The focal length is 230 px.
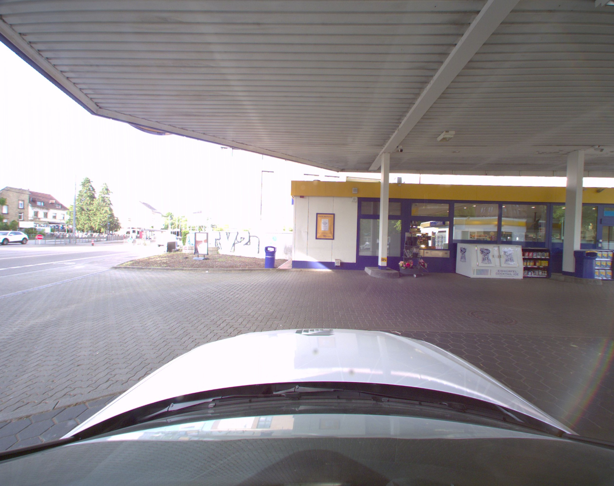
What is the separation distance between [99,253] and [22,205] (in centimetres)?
7125

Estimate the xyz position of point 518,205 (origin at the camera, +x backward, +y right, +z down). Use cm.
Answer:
(-977, 881, -153)

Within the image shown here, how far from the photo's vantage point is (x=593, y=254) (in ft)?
28.1

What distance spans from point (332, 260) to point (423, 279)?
3348mm

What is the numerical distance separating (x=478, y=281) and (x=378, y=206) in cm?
422

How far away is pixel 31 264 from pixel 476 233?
25.4m

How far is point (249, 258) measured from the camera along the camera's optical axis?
15199mm

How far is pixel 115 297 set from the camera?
5.96 m

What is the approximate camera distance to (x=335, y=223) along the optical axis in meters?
9.34

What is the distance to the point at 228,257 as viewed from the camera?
49.8ft

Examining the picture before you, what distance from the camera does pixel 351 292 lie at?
6.03 meters

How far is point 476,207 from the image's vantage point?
35.5ft

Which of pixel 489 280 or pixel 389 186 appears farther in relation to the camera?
pixel 389 186

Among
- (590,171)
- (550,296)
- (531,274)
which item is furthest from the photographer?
(590,171)

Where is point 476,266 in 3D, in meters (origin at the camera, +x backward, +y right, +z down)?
(-8.25, 5.92, 0.87)

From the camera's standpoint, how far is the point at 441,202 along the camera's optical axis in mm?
9190

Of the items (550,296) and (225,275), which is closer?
(550,296)

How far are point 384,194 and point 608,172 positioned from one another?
1108 cm

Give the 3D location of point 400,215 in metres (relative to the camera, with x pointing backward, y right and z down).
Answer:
(-9.26, 3.60, -1.04)

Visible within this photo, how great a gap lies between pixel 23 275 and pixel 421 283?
15.8 meters

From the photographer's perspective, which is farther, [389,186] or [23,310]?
[389,186]

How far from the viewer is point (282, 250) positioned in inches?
565

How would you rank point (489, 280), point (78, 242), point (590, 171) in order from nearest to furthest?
point (489, 280) < point (590, 171) < point (78, 242)
